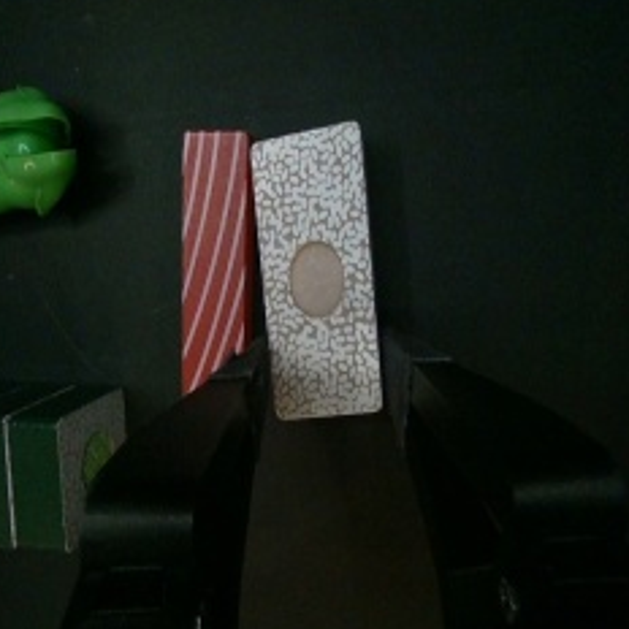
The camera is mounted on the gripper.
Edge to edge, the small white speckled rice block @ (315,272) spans 3.5 cm.
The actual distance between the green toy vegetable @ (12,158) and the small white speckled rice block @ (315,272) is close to 11.0 cm.
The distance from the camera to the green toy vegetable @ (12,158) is 14.6 cm.
